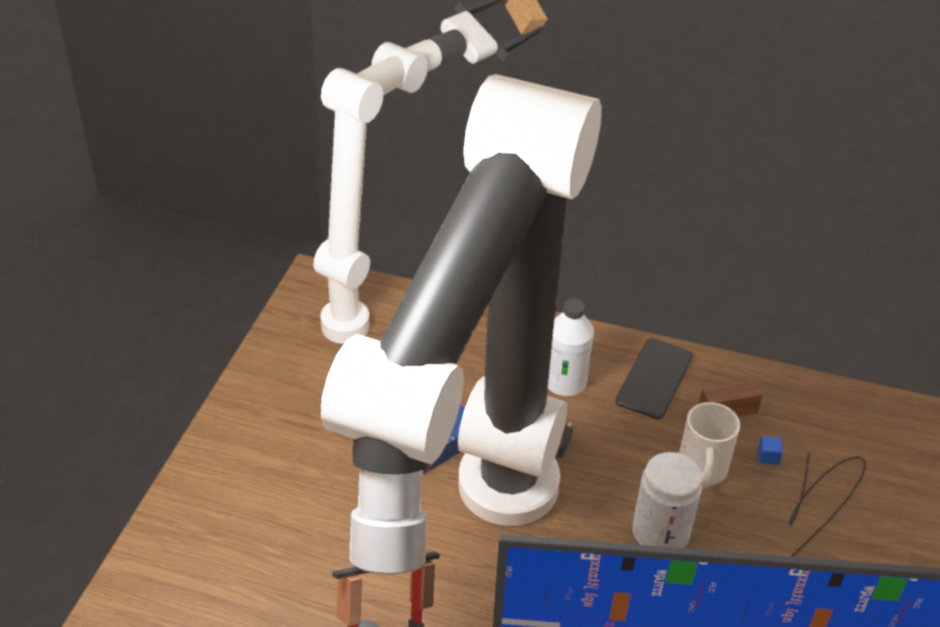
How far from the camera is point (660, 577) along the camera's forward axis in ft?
3.67

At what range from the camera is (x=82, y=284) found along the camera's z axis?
307.1 centimetres

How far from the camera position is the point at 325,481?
171.5 centimetres

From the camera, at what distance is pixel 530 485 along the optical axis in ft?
5.47

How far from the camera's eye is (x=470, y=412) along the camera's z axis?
5.218 ft

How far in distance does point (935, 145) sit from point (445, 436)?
280.5 cm

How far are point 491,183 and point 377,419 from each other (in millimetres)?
270

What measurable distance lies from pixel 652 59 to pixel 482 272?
285.6 centimetres

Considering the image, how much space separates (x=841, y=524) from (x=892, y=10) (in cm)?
302.2

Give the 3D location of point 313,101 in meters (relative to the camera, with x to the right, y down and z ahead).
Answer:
(-0.377, -0.511, 2.922)

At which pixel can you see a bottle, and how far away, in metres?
(571, 350), 1.781 metres

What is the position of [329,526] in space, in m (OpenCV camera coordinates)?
(-0.192, 0.291, 1.658)

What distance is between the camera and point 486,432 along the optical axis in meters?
1.58

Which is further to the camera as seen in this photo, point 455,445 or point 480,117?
point 455,445

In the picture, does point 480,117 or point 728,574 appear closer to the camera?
point 728,574

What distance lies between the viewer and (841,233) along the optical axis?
330.7 centimetres

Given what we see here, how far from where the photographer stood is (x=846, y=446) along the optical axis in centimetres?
179.0

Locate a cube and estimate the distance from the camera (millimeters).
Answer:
(770,450), 1743 millimeters
